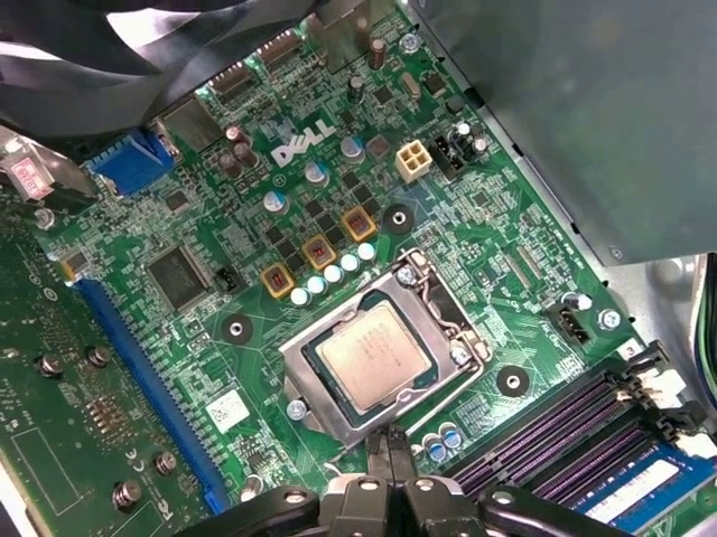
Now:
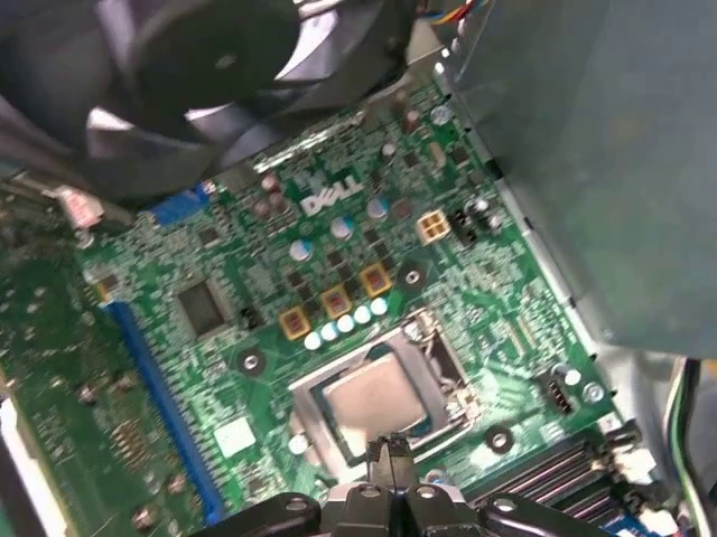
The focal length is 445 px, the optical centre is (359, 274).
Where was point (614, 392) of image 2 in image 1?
[631, 317]
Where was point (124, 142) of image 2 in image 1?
[50, 73]
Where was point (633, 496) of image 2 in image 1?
[665, 422]
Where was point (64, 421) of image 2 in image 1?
[20, 394]
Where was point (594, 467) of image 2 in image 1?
[619, 397]
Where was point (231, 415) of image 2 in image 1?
[221, 388]
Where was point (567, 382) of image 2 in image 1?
[579, 307]
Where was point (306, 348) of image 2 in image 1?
[294, 305]
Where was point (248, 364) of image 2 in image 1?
[233, 331]
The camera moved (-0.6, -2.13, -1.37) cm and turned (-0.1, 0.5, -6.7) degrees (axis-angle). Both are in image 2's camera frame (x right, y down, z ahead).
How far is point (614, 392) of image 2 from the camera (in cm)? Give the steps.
Same point in image 1: (631, 317)
Lens distortion: small
With the camera's turn undone = (631, 317) rotated by (0.1, -0.5, 6.7) degrees = (619, 347)
Shift in y = 347 - 392 = -45 px
Pixels from centre = 347 - 274 = 73 px
Depth = (focal length * move down - pixels from centre * move ahead) / shift = (445 * (-2.13) - 73 * (-1.37)) / (-45) = (-947.85 - (-100.01)) / (-45) = -847.84 / (-45) = 18.8 cm
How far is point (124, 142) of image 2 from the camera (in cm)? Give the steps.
Same point in image 1: (50, 73)
Lens distortion: small
With the camera's turn undone = (50, 73) rotated by (0.1, -0.5, 6.7) degrees = (70, 36)
Shift in y = 36 - 142 = -106 px
Pixels from centre = 36 - 274 = -238 px
Depth = (focal length * move down - pixels from centre * move ahead) / shift = (445 * (-2.13) - (-238) * (-1.37)) / (-106) = (-947.85 - 326.06) / (-106) = -1273.91 / (-106) = 12.0 cm
